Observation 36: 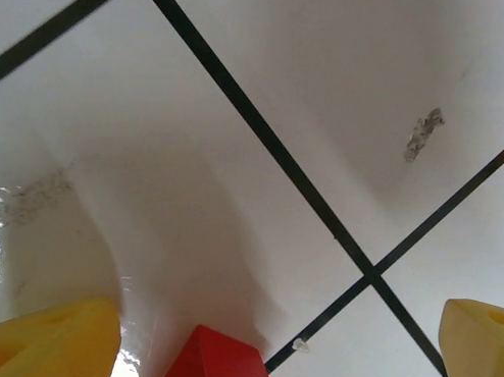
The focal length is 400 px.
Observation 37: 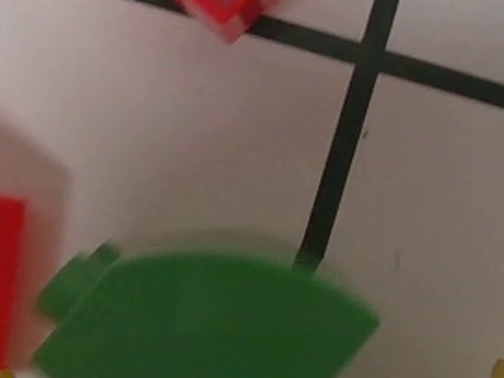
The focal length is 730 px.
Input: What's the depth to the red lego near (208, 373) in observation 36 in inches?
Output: 3.7 inches
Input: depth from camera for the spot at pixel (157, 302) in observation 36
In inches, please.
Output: 4.1 inches
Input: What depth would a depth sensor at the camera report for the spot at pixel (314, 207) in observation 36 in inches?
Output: 4.3 inches
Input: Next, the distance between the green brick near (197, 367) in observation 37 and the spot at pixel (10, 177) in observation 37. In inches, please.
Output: 2.0 inches
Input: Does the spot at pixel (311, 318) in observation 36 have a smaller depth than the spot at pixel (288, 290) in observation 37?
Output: No
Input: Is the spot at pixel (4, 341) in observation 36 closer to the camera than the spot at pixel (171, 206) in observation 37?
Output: Yes
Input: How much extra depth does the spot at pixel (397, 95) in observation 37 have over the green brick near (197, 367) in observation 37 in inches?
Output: 1.1 inches
